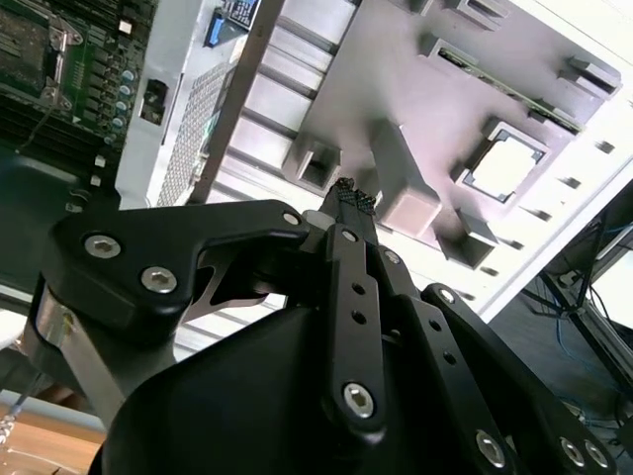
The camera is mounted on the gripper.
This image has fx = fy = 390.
how about the surface at (599, 187), is it farther than 6.1 in from the camera
(Y/N)

Y

delta depth the surface at (74, 121) vs the surface at (414, 191), in inches?

My estimate is 4.3 in.

Find the real distance, not the image one, between the surface at (452, 82) and the surface at (441, 294). Use inches.

Approximately 10.2 in.

1.9 in: is the surface at (441, 294) farther than that from the camera? (Y/N)

Y

How far is the surface at (452, 82) from me, looking through this camera, in inches?

That's 12.6 in.

Need depth of the surface at (485, 279) from the camera. Use inches.

About 17.1 in.

Determine whether the surface at (277, 413) is located at a distance greater than 4.5 in from the camera. (Y/N)

N

